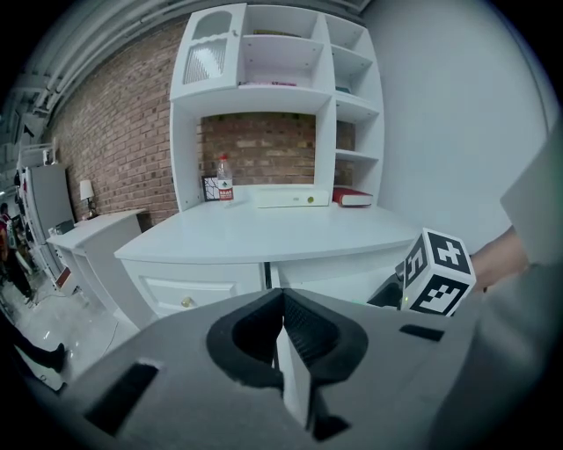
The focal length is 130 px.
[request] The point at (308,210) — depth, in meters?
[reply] 0.514
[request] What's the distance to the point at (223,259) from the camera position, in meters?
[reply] 0.237
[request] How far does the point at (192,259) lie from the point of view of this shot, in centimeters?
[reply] 23.1
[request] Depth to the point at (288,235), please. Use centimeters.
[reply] 31.5
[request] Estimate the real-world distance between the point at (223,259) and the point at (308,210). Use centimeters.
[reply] 37.3
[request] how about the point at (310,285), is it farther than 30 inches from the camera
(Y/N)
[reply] N
